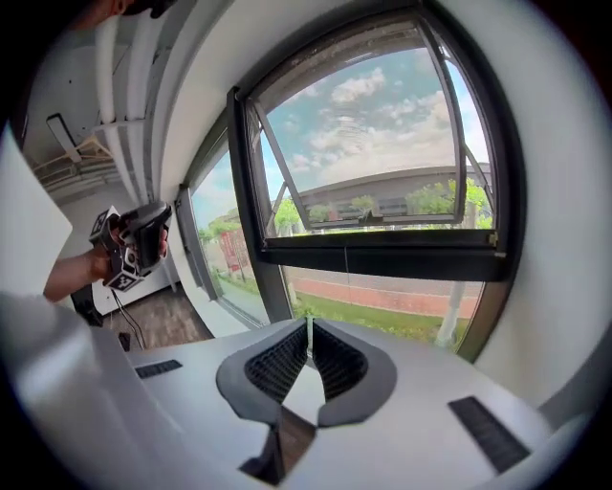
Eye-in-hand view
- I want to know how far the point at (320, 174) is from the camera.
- 48.6 centimeters
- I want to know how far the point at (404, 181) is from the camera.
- 35.3 centimeters
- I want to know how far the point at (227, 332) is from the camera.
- 114.8 centimeters
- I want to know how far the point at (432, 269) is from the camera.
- 30.0 centimeters
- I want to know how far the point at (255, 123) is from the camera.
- 53.2 centimeters
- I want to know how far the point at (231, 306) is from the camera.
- 142.8 centimeters
